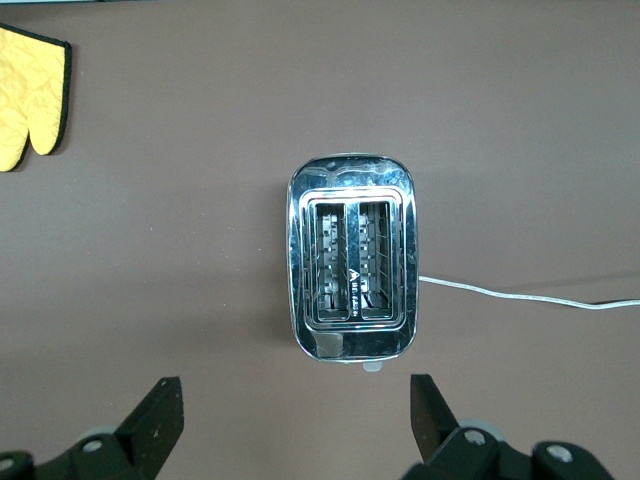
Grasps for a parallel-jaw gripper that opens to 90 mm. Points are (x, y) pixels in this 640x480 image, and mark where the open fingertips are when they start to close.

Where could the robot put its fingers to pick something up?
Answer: [[336, 256], [367, 256]]

